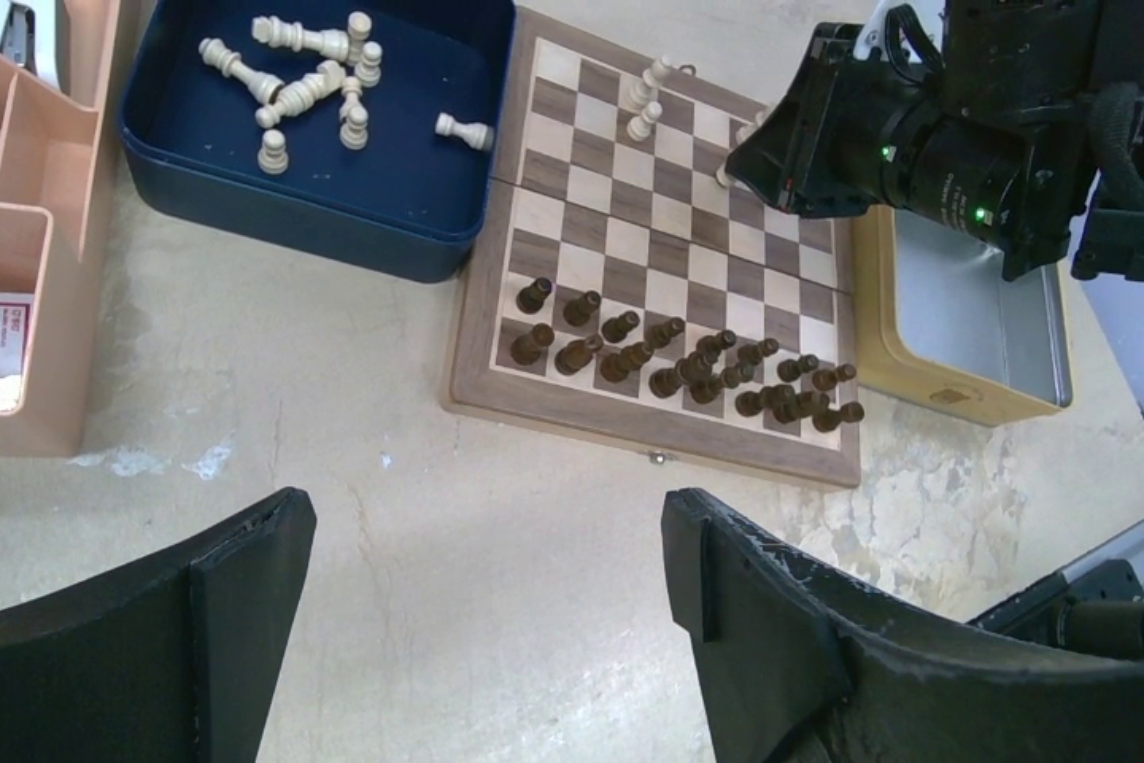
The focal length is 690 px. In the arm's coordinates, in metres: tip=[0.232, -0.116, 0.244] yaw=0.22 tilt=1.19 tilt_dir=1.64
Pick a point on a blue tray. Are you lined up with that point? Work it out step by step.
Blue tray: pixel (396, 231)
Spot straight below the gripper: (359, 574)
Offset right in the picture ~ -0.002 m
Offset up in the picture ~ 0.170 m
Picture right, in the arm's axes = (cos(yaw), sin(yaw)) = (cos(0.22), sin(0.22)) = (0.976, 0.218)
Picture up, in the arm's axes = (-sin(yaw), cos(yaw)) = (-0.218, 0.976)
Move = offset right * picture right + offset up * picture up = -0.002 * (0.976, 0.218) + 0.170 * (-0.218, 0.976) = (-0.039, 0.165) m
Target = tip + move = (0.232, -0.116) + (-0.039, 0.165) = (0.193, 0.049) m
Distance to move = sqrt((-0.039)**2 + 0.165**2) = 0.170 m
Lined up (within 0.02 m)? 0.170 >= 0.02, so no
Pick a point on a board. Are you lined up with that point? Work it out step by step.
Board: pixel (617, 221)
Spot straight below the gripper: (359, 574)
Offset right in the picture ~ 0.142 m
Offset up in the picture ~ 0.222 m
Picture right, in the arm's axes = (cos(yaw), sin(yaw)) = (cos(0.22), sin(0.22)) = (0.976, 0.218)
Picture up, in the arm's axes = (-sin(yaw), cos(yaw)) = (-0.218, 0.976)
Move = offset right * picture right + offset up * picture up = 0.142 * (0.976, 0.218) + 0.222 * (-0.218, 0.976) = (0.090, 0.248) m
Target = tip + move = (0.232, -0.116) + (0.090, 0.248) = (0.322, 0.132) m
Distance to move = sqrt(0.090**2 + 0.248**2) = 0.264 m
Lined up (within 0.02 m)? 0.264 >= 0.02, so no
